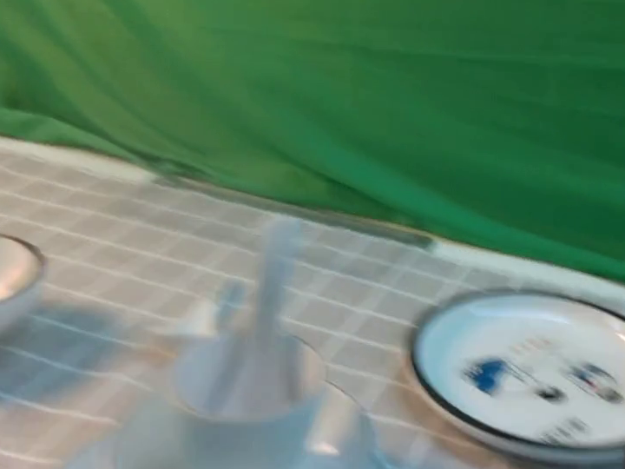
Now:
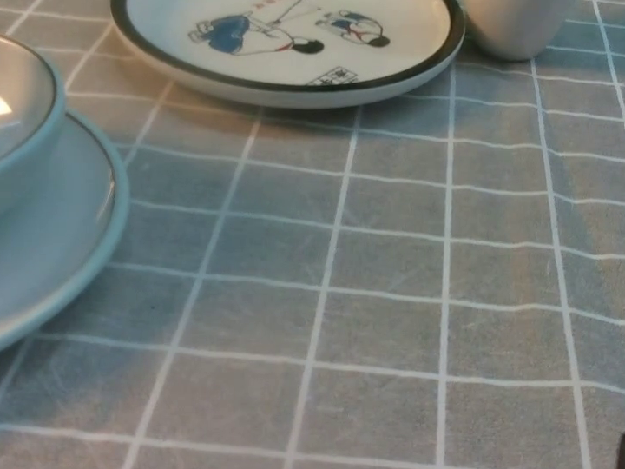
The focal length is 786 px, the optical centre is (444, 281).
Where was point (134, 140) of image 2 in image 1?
[403, 464]
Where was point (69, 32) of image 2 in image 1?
[371, 358]
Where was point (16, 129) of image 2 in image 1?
[332, 468]
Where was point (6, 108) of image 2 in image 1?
[327, 449]
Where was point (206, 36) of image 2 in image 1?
[476, 378]
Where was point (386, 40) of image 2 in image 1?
[619, 397]
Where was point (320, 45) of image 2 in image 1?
[563, 395]
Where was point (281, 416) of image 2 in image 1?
out of view
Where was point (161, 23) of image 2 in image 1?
[442, 363]
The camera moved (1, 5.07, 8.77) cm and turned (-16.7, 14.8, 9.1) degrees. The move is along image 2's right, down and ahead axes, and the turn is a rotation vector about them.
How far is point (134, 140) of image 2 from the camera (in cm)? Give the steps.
Same point in image 1: (403, 464)
Lens distortion: small
With the camera's turn undone = (403, 464) rotated by (16.7, -14.8, -9.1) degrees = (207, 255)
Disparity in y = 255 − 140 = 115 px
Pixels from centre = 255 − 281 = -26 px
Depth = (focal length × move down − pixels from centre × move ahead) ÷ disparity = (786 × 5.07 − (-26) × 8.77) ÷ 115 = (3985.02 − (-228.02)) ÷ 115 = 4213.04 ÷ 115 = 36.6 cm
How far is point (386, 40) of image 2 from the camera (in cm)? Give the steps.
Same point in image 1: (619, 397)
Lens distortion: small
With the camera's turn undone = (619, 397) rotated by (16.7, -14.8, -9.1) degrees = (410, 153)
Disparity in y = 153 − 40 = 113 px
Pixels from centre = 153 − 281 = -128 px
Depth = (focal length × move down − pixels from centre × move ahead) ÷ disparity = (786 × 5.07 − (-128) × 8.77) ÷ 113 = (3985.02 − (-1122.56)) ÷ 113 = 5107.58 ÷ 113 = 45.2 cm
